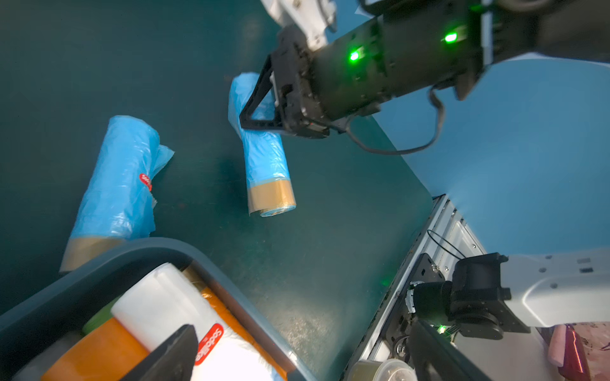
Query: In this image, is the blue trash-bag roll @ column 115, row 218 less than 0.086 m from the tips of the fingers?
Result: no
